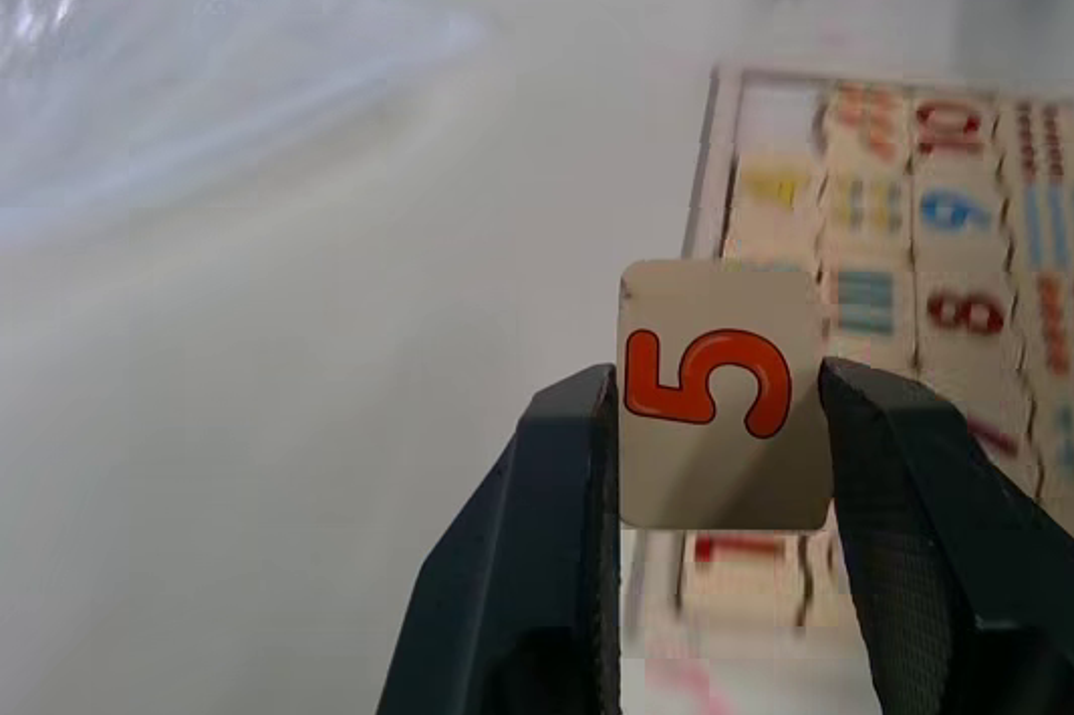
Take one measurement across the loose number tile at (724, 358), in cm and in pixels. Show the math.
Actual span: about 3.4 cm
Opposite edges: (724, 260), (724, 530)
Span in the image = 530 - 260 = 270 px
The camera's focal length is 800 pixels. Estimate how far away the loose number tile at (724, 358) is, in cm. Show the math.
Distance from the camera = focal length * actual span / span in the image = 800 * 3.4 / 270 = 10.1 cm
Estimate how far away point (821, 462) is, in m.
0.10
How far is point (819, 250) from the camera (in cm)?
23.6
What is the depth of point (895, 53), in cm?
29.1
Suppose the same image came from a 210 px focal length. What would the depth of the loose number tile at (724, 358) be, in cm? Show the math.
Distance from the camera = focal length * actual span / span in the image = 210 * 3.4 / 270 = 2.6 cm
